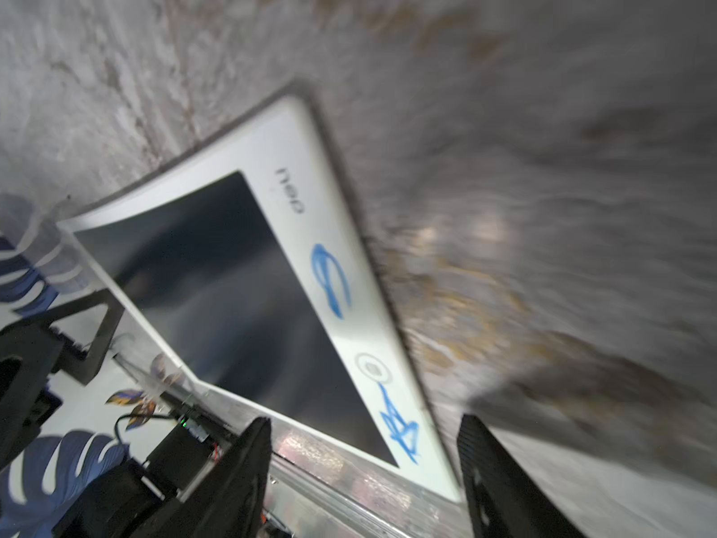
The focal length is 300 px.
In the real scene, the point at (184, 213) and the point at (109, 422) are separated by 0.696 meters, point to point.
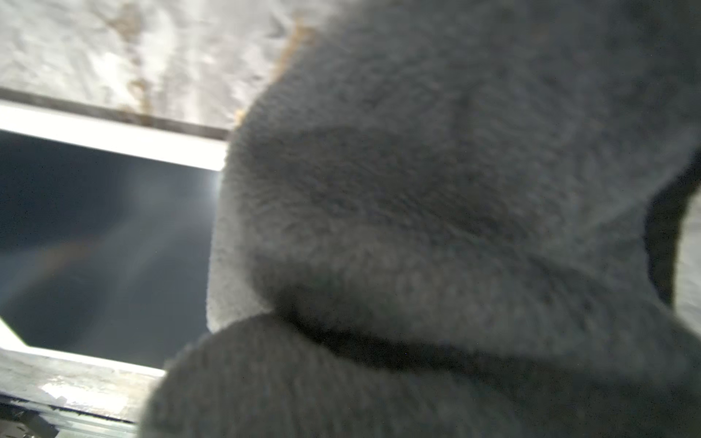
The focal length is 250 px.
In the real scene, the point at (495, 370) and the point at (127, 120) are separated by 0.115 meters, point to point.
